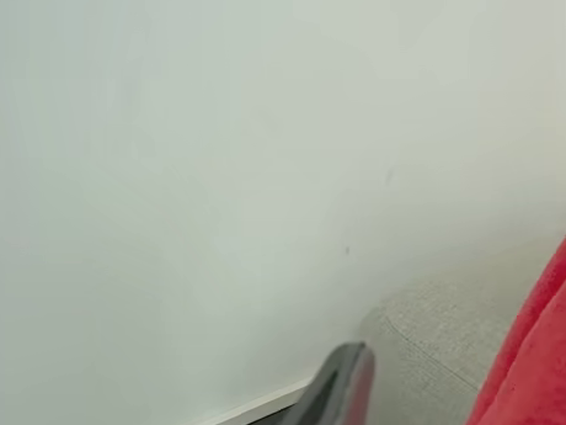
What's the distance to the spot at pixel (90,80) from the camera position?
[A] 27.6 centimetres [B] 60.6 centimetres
[B]
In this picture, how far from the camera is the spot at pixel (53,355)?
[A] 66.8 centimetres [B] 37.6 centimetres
[A]
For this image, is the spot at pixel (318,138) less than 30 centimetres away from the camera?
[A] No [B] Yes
[A]
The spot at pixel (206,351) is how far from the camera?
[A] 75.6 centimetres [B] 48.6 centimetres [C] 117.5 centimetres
[A]
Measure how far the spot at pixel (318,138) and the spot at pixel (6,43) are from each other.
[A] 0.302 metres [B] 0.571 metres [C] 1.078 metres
[A]
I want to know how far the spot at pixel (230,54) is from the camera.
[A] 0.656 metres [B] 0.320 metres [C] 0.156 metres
[A]
